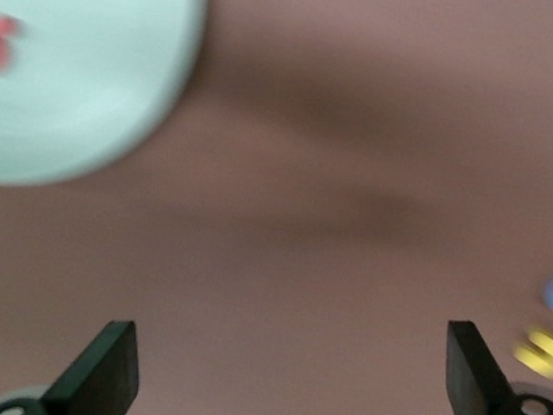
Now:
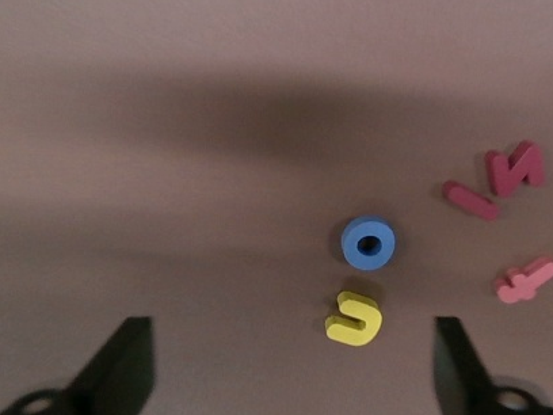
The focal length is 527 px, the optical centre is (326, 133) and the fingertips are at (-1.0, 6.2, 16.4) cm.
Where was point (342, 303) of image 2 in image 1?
[531, 333]
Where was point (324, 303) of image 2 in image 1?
[518, 332]
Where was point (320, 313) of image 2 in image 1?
[512, 339]
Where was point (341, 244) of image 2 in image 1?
[546, 292]
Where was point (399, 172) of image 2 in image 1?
out of view
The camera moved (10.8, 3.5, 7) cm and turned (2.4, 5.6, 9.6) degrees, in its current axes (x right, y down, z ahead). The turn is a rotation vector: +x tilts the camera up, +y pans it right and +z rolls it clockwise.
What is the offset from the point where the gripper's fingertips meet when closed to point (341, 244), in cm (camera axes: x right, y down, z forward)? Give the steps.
Match in image 1: (546, 292)
Lens distortion: small
Corrected for the turn = (546, 292) rotated by (-2.4, -5.6, -9.6) degrees = (514, 276)
Shift in x = 514 - 341 = 173 px
Pixels from centre = 514 - 326 = 188 px
Depth = (focal length * move right - pixels from centre * move ahead) / shift = (527 * 10.8 - 188 * 7) / 173 = (5691.6 - 1316) / 173 = 4375.6 / 173 = 25.3 cm
Right of the camera = (x - centre x) * depth / focal length = (341 - 326) * 25.3 / 527 = 0.7 cm
Down from the camera = (y - centre y) * depth / focal length = (244 - 133) * 25.3 / 527 = 5.3 cm
Offset = (right, down, depth) - fingertips = (0.7, 5.3, 25.3) - (-1.0, 6.2, 16.4) = (1.7, -0.9, 8.9) cm
Between the fingers? no
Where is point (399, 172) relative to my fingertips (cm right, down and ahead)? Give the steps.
Match in image 1: out of view, so can't triangulate
Depth by eye ≈ 24.1 cm
Right of the camera = (x - centre x) * depth / focal length = (399 - 326) * 24.1 / 527 = 3.3 cm
Down from the camera = (y - centre y) * depth / focal length = (172 - 133) * 24.1 / 527 = 1.8 cm
Offset = (right, down, depth) - fingertips = (3.3, 1.8, 24.1) - (-1.0, 6.2, 16.4) = (4.3, -4.4, 7.7) cm
Between the fingers? no
